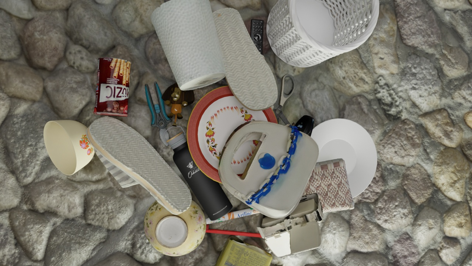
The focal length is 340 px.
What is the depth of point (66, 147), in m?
0.685
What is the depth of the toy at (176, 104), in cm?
76.4
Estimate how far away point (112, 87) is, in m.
0.702
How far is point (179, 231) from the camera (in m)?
0.732
